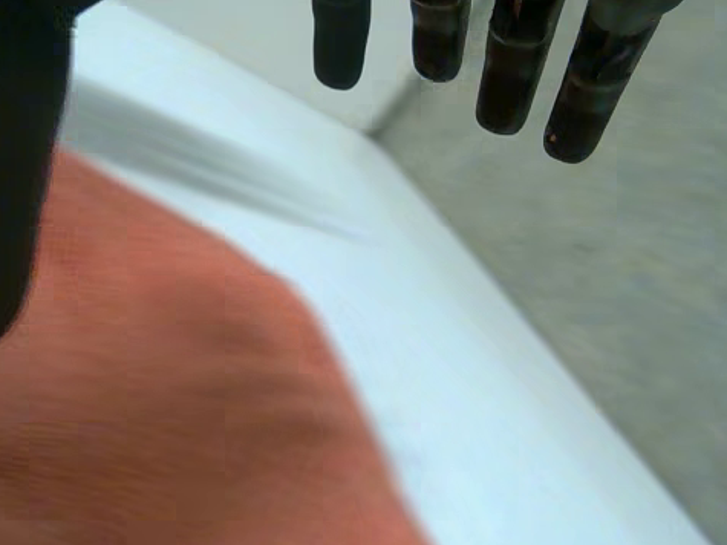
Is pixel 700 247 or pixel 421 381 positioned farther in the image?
pixel 700 247

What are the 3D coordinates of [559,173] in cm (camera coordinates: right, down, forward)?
(22.2, -11.2, 71.0)

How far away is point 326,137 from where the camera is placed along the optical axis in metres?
0.746

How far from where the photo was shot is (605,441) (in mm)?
562

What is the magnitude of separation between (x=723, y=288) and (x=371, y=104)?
52.2 centimetres

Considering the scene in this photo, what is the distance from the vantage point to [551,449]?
0.479m

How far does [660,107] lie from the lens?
0.652 metres

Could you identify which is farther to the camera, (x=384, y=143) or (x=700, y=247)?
(x=384, y=143)

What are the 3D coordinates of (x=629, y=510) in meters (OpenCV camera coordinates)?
(0.212, 0.190, 0.489)

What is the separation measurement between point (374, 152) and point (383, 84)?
124mm

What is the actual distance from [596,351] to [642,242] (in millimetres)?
121

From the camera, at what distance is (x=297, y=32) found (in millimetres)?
781

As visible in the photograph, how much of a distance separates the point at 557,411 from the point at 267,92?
0.481m

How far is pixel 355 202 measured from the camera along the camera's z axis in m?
0.625

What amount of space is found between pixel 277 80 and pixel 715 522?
2.283 ft

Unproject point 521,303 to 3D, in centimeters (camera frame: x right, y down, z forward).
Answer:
(18.0, 3.6, 70.5)

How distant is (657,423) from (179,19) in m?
0.680

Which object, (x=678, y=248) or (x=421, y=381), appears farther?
(x=678, y=248)

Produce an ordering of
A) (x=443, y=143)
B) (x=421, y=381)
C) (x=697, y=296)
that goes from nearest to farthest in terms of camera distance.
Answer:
(x=421, y=381) → (x=697, y=296) → (x=443, y=143)

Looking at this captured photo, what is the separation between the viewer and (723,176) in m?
0.603

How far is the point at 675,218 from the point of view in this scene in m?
0.623

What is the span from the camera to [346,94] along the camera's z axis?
2.860ft

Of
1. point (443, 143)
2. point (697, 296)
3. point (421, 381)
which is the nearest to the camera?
point (421, 381)
